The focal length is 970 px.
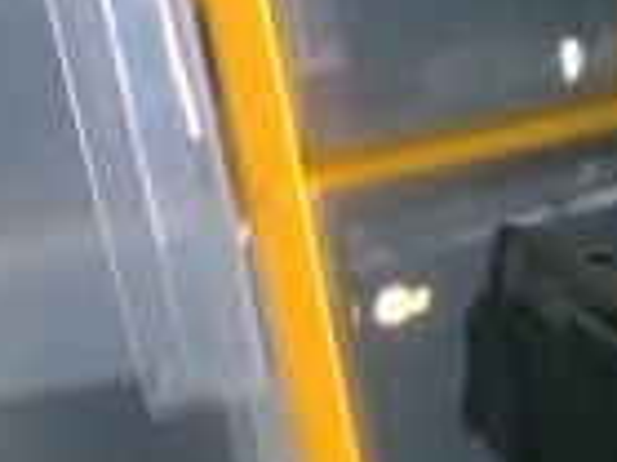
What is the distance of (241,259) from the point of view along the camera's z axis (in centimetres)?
19.8

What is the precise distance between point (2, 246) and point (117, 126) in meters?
0.034

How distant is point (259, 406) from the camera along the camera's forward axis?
20.7 cm

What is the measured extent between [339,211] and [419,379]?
0.141ft

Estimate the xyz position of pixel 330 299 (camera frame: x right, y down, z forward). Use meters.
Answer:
(0.004, 0.014, 0.210)

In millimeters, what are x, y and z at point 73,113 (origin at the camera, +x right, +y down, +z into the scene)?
(-45, -23, 184)

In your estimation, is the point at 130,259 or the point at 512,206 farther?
the point at 512,206

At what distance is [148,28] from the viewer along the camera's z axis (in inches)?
7.14

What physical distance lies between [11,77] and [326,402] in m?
0.093

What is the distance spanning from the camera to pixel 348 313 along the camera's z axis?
215mm

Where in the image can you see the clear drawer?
[11, 148]

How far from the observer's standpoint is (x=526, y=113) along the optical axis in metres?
0.209

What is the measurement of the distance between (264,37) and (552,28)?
5.7 cm

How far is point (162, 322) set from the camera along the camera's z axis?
19.5cm

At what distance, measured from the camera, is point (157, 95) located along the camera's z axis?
0.185m

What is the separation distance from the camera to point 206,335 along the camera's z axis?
0.197 m

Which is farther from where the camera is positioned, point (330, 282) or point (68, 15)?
point (330, 282)
